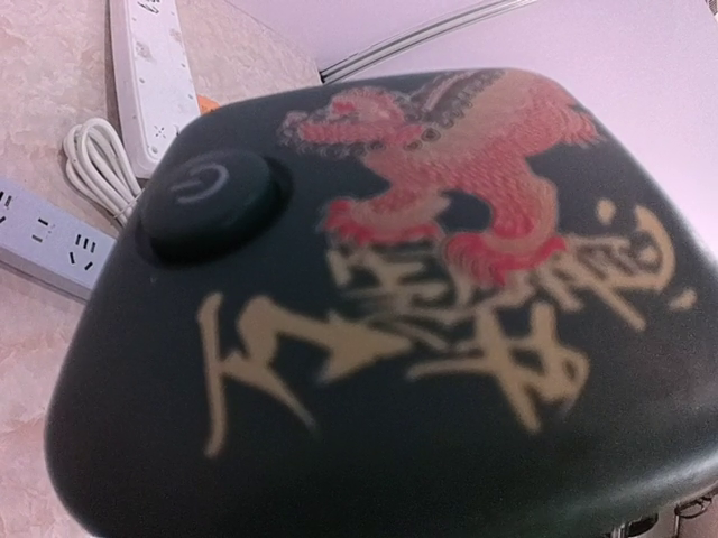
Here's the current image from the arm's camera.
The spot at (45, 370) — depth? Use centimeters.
Depth: 19.4cm.

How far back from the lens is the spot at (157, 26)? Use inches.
It's roughly 12.1in from the lens.

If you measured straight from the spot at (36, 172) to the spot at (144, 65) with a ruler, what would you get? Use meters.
Somewhere around 0.133m.

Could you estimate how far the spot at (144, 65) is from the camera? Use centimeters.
Close to 28.0cm.

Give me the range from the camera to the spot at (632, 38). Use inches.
23.6in from the camera.

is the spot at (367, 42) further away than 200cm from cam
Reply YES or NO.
NO.

